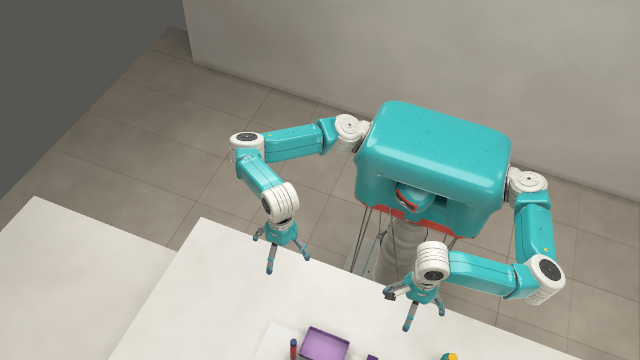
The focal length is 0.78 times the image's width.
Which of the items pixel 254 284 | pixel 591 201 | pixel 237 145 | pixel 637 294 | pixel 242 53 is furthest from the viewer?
pixel 242 53

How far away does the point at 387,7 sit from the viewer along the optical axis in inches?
98.11

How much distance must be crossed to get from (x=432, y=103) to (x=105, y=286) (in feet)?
6.35

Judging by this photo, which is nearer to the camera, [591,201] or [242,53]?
[591,201]

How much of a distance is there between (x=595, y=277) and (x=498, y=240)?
489 mm

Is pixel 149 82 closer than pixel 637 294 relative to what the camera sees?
No

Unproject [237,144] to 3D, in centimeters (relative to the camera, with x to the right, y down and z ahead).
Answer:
(-21.7, -9.3, 132.6)

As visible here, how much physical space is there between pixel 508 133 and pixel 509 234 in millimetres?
566

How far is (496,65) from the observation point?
8.223 ft

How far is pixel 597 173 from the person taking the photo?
9.086 feet

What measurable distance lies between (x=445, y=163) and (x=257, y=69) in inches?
78.94

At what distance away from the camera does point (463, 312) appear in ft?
7.75

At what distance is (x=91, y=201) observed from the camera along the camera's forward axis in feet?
8.63

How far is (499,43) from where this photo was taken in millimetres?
2413

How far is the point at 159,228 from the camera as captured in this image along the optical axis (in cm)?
255.4

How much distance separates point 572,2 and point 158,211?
2.17 m

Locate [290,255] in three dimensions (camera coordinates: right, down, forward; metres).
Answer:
(-0.097, 0.249, 1.664)

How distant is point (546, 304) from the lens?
240.9 centimetres

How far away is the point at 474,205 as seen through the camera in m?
1.42

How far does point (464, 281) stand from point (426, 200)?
1.327ft

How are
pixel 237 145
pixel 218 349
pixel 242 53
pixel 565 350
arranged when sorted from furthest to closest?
pixel 242 53 → pixel 565 350 → pixel 218 349 → pixel 237 145

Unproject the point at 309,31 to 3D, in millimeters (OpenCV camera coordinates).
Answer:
(-58, -818, 2780)

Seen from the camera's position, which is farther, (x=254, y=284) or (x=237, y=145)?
(x=254, y=284)
